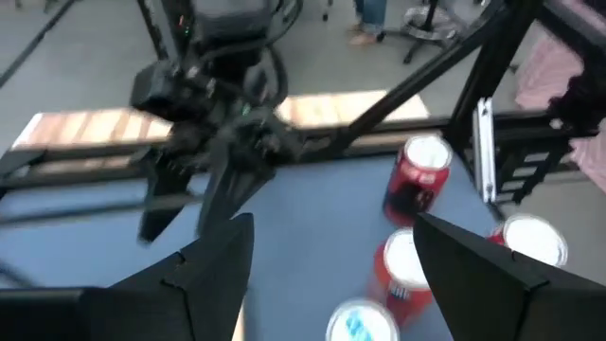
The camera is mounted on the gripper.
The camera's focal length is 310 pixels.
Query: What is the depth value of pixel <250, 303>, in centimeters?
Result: 36.1 cm
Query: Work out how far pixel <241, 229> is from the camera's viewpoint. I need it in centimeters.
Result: 9.1 cm
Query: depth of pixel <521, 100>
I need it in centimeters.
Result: 188.8 cm
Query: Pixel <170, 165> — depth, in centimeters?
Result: 30.1 cm
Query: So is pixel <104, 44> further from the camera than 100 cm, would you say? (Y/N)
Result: Y
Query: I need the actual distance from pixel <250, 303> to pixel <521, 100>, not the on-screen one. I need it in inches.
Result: 85.1 in
